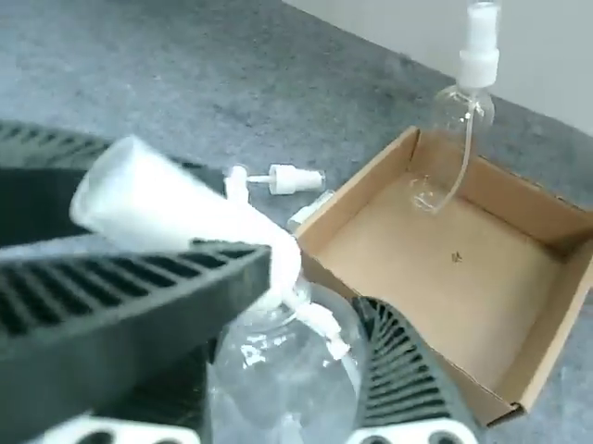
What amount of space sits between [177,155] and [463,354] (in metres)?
0.258

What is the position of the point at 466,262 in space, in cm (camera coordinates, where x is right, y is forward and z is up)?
(11.2, 29.3, -2.8)

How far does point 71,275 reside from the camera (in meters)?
0.061

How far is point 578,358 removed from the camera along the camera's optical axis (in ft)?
0.840

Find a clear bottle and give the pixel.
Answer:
[279, 371]

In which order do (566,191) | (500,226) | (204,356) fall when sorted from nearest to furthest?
(204,356) < (500,226) < (566,191)

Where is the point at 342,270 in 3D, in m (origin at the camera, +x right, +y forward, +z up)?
(0.024, 0.282, -0.033)

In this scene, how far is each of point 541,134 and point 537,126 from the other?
0.011 meters

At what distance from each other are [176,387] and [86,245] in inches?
9.17

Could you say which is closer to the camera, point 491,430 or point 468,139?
point 491,430

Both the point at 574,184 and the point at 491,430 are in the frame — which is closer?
the point at 491,430

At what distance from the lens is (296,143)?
361mm

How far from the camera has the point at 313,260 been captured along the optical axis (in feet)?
0.791

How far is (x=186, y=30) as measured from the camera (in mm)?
462

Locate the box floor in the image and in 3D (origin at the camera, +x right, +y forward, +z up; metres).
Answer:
[445, 268], at (0.095, 0.289, -0.032)

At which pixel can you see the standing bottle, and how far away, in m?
(454, 139), 0.273 m

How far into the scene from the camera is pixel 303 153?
0.354m

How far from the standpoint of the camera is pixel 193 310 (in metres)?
0.067

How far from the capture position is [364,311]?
109 millimetres

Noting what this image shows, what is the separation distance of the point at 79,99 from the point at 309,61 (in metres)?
0.225
